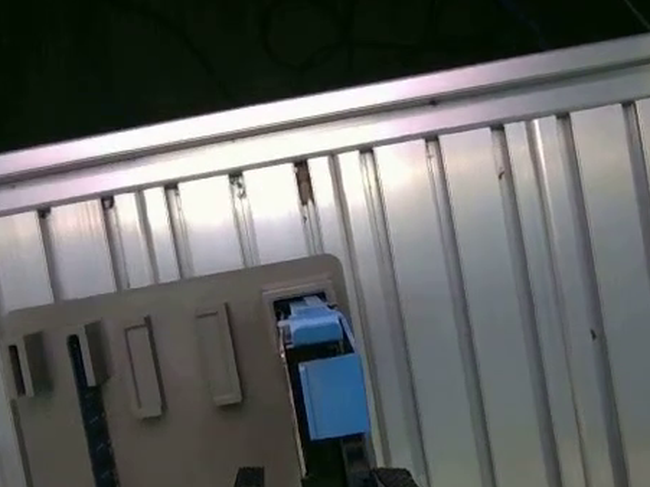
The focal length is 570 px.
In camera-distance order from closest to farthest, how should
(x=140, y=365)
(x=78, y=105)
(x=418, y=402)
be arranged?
(x=140, y=365) < (x=418, y=402) < (x=78, y=105)

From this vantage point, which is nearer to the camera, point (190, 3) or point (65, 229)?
point (65, 229)

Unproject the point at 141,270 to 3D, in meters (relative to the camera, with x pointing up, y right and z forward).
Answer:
(-0.016, -0.112, 0.342)

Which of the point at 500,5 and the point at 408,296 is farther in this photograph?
the point at 500,5

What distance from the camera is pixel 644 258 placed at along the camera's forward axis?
36.1cm

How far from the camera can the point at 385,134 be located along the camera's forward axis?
1.158ft

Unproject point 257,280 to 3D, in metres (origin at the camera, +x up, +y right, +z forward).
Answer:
(-0.022, -0.040, 0.337)

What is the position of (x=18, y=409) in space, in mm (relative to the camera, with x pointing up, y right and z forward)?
(-103, -190, 335)

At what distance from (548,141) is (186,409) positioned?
27.1 centimetres

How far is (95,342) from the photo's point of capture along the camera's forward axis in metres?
0.320

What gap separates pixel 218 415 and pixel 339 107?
7.81 inches

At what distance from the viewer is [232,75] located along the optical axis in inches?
45.92

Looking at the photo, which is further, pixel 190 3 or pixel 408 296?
pixel 190 3

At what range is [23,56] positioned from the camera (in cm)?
115.6

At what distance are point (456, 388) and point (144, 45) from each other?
105.3cm

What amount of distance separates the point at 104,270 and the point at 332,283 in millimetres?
139

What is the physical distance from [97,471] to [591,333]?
0.305m

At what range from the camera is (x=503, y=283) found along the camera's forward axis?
13.99 inches

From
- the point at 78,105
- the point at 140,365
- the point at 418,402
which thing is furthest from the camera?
the point at 78,105

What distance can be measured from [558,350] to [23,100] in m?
1.163

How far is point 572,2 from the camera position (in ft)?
3.959

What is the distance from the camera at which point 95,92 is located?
1.156 m

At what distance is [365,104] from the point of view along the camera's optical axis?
35.0 centimetres
